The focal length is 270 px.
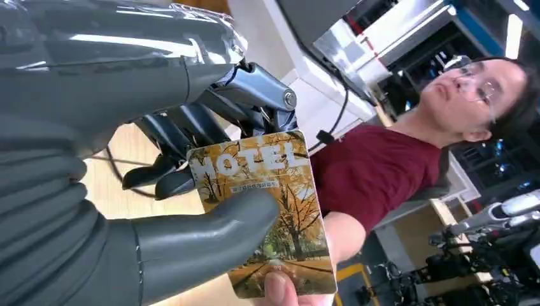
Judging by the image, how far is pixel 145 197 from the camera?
36.9 cm

